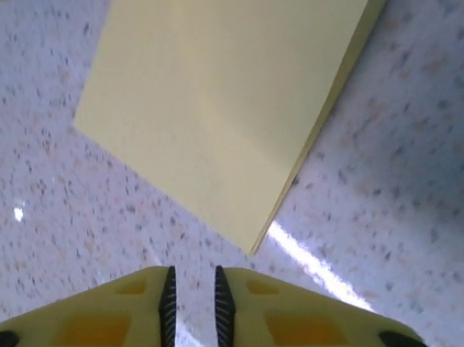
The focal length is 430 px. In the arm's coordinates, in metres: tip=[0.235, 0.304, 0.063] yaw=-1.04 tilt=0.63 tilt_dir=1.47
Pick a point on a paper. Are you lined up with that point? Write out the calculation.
Paper: pixel (225, 38)
Where the gripper would land if lowered straight down: (284, 216)
Error right in the picture ≈ -0.020 m
Error up in the picture ≈ 0.058 m
Picture right, in the arm's axes = (cos(yaw), sin(yaw)) = (cos(-1.04), sin(-1.04)) = (0.506, -0.862)
Picture up, in the arm's axes = (-sin(yaw), cos(yaw)) = (0.862, 0.506)
Move = error right × picture right + error up × picture up = -0.020 × (0.506, -0.862) + 0.058 × (0.862, 0.506) = (0.040, 0.047) m
Goal = tip + move = (0.235, 0.304) + (0.040, 0.047) = (0.275, 0.351) m
Distance to move = √(0.040² + 0.047²) = 0.062 m
Lined up (within 0.02 m)? 0.062 ≥ 0.02, so no
